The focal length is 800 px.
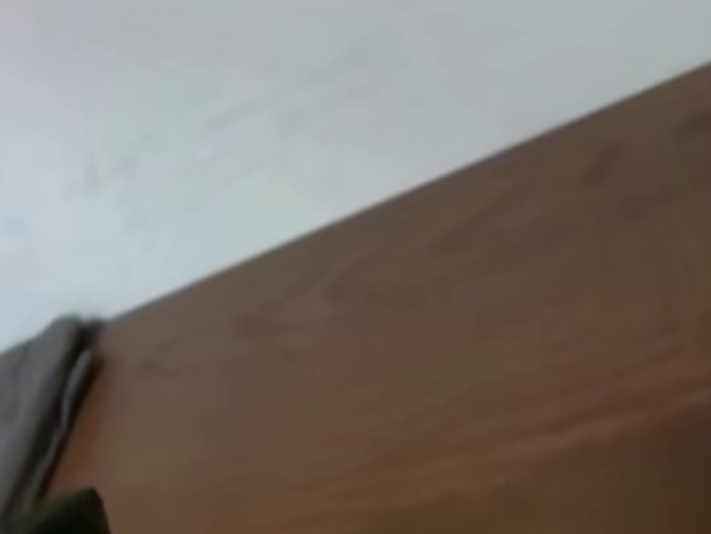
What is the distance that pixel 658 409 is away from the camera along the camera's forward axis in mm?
441

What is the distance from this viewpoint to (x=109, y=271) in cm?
83.4

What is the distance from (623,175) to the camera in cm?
60.5

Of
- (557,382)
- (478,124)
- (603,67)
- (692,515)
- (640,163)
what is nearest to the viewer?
(692,515)

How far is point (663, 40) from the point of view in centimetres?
63.3

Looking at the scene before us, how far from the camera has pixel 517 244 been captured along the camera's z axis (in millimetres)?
615

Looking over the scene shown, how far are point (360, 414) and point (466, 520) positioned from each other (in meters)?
0.136

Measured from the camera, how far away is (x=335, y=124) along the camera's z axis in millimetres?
709

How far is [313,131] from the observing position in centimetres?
71.4

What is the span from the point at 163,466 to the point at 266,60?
33.4 centimetres

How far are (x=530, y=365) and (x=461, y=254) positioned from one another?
15.0 centimetres

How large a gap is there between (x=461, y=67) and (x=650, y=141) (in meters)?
0.170

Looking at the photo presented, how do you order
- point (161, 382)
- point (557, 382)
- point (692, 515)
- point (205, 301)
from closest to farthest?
point (692, 515) → point (557, 382) → point (161, 382) → point (205, 301)

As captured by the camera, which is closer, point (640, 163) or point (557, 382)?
point (557, 382)

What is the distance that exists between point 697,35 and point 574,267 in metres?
0.241

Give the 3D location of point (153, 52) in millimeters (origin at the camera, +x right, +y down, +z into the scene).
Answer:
(-159, -174, 683)

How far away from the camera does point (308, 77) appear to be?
0.683m

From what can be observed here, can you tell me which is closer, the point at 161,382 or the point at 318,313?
the point at 318,313

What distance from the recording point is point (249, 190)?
76.0 cm

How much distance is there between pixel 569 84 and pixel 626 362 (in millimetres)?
288

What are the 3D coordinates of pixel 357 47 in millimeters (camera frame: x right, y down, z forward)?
(4, -180, 663)

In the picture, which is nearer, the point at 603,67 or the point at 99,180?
the point at 603,67

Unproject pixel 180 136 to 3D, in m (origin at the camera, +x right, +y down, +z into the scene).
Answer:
(-0.147, -0.114, 0.729)
